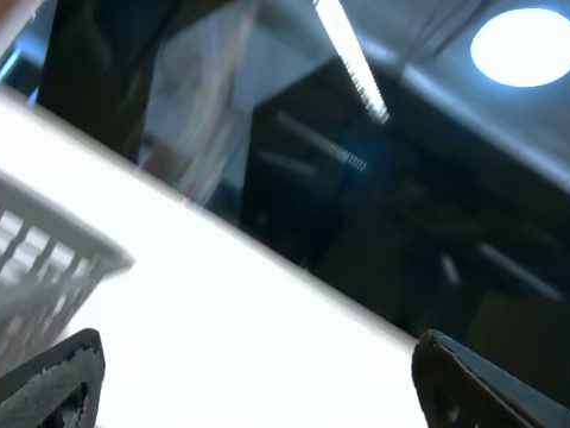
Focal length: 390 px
Do you think the spot at pixel (407, 104) or the spot at pixel (125, 61) is closer to the camera?
the spot at pixel (125, 61)
In three-dimensional space, how far apart are the spot at pixel (407, 104) and the spot at pixel (423, 196)? Use metres.
0.6 m
Is it the spot at pixel (431, 383) or the spot at pixel (423, 196) that's farther from the camera?
the spot at pixel (423, 196)
Where along the depth axis is the spot at pixel (437, 260), counting from the camera? Use metres.
2.7 m
Guess how far the spot at pixel (467, 278) is from the lens. Use metres.
2.7 m
